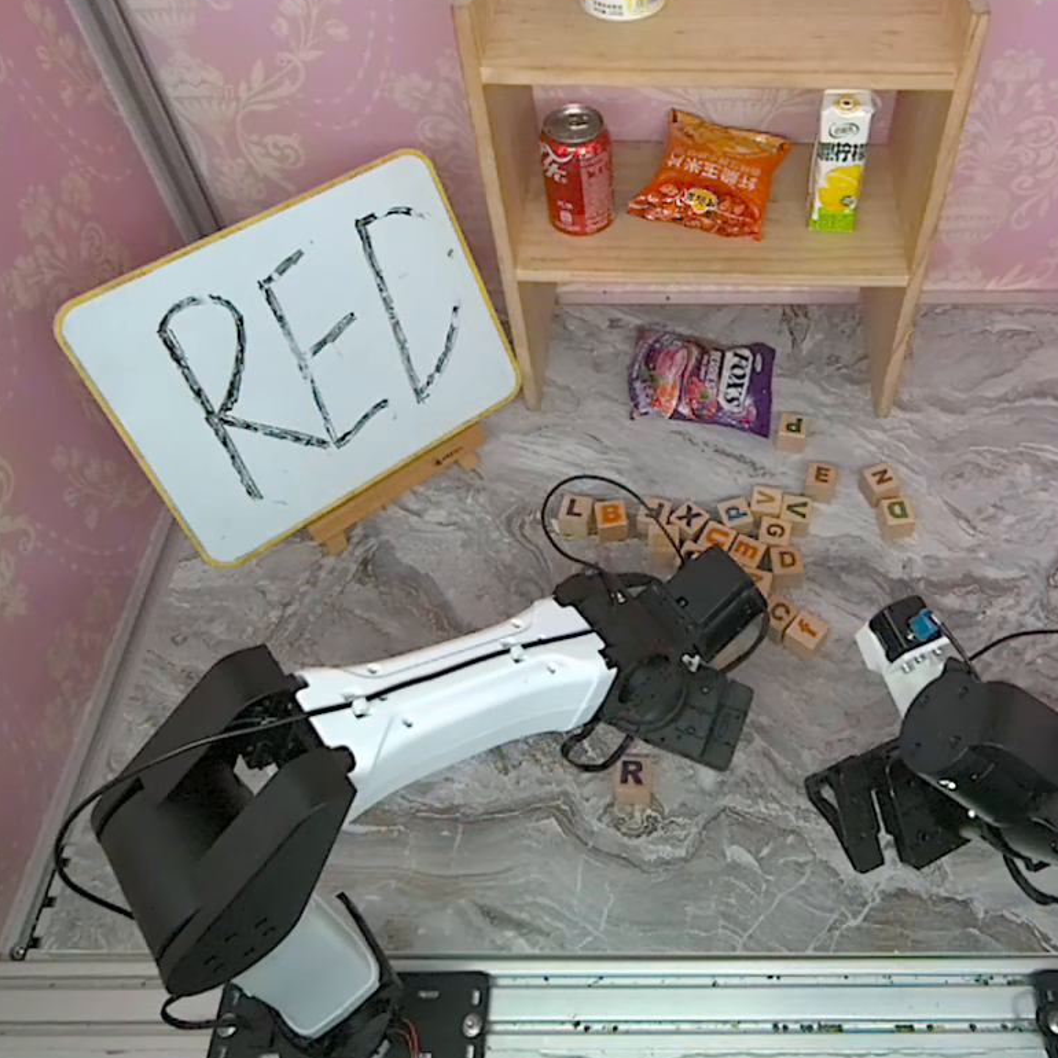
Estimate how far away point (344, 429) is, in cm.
97.4
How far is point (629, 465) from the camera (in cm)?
107.8
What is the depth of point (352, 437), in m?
0.983
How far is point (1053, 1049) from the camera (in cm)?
74.1
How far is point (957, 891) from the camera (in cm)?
81.5
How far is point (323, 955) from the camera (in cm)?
58.2
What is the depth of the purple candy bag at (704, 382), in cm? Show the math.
Opposite edges: (631, 373), (776, 391)
Physical size ≈ 16.4 cm
Apparent size = sqrt((776 - 631)^2 + (391 - 373)^2) = 146 px
Focal length ≈ 1020 px
Distance from the camera = focal length * physical size / apparent size = 1020 * 16.4 / 146 = 114.6 cm
